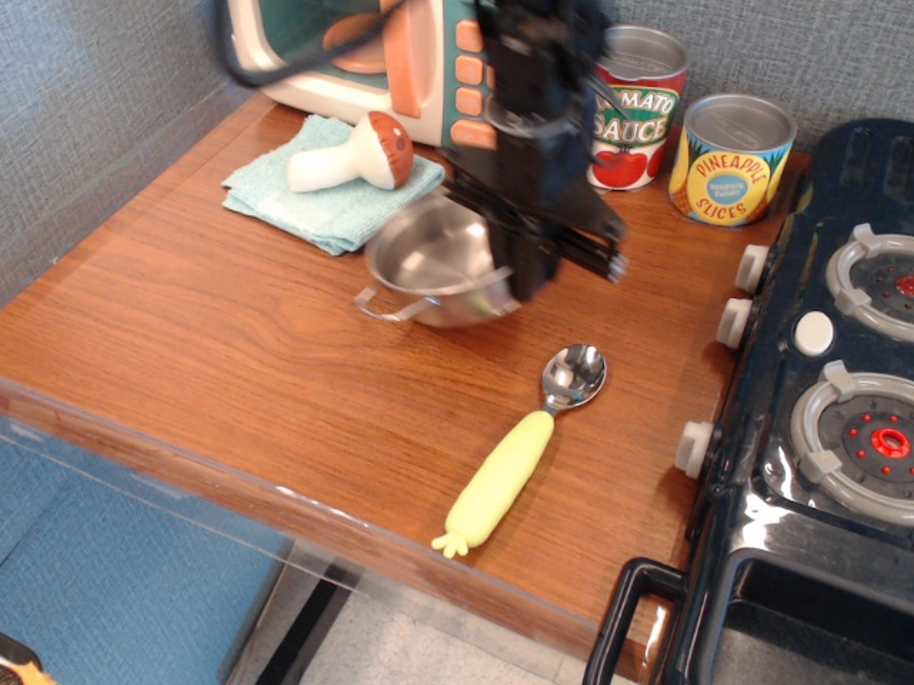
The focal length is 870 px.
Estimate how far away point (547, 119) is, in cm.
35.9
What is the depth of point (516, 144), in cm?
37.5
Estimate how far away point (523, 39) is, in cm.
34.0
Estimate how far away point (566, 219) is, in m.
0.388
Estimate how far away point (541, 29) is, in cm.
34.4
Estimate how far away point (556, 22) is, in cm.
34.7
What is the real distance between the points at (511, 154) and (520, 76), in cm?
4.1
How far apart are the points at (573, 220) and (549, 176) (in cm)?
2.2
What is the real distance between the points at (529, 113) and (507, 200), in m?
0.050
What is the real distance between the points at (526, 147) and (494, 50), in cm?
4.4
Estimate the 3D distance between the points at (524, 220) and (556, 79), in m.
0.082
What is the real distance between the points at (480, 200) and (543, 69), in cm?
9.8
